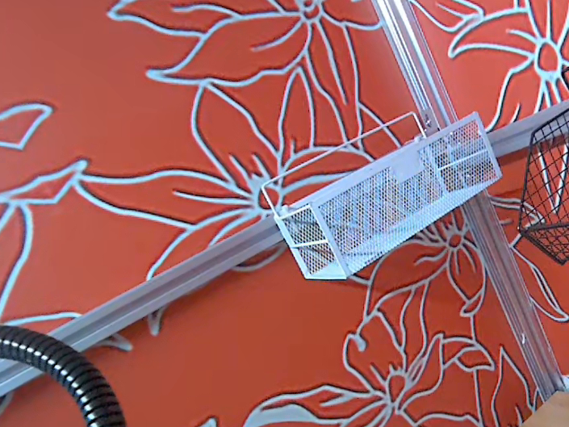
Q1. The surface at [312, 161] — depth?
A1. The estimated depth of the surface at [312, 161] from the camera is 77.0cm.

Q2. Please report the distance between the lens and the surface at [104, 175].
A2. The surface at [104, 175] is at a depth of 70.4cm.

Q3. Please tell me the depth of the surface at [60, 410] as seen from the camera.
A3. Relative to the camera, the surface at [60, 410] sits at a depth of 66.0cm.

